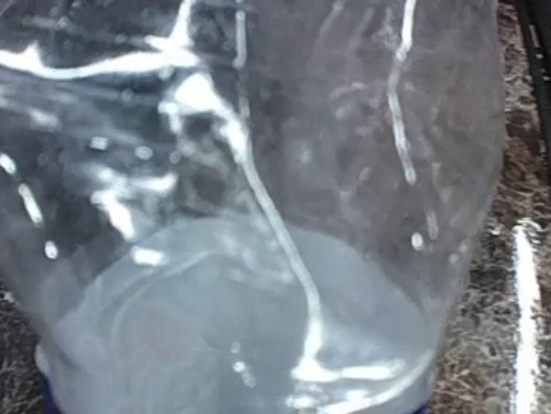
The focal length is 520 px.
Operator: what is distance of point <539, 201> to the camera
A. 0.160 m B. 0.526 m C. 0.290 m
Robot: C. 0.290 m
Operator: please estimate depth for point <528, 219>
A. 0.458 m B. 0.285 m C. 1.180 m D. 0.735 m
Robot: B. 0.285 m
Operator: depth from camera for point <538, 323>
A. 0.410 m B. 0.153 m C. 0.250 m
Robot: C. 0.250 m
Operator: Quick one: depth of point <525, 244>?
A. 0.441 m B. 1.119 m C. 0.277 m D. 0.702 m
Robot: C. 0.277 m
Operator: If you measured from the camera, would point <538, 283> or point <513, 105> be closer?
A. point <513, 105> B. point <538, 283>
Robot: B. point <538, 283>
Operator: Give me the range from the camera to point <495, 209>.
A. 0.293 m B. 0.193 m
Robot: A. 0.293 m
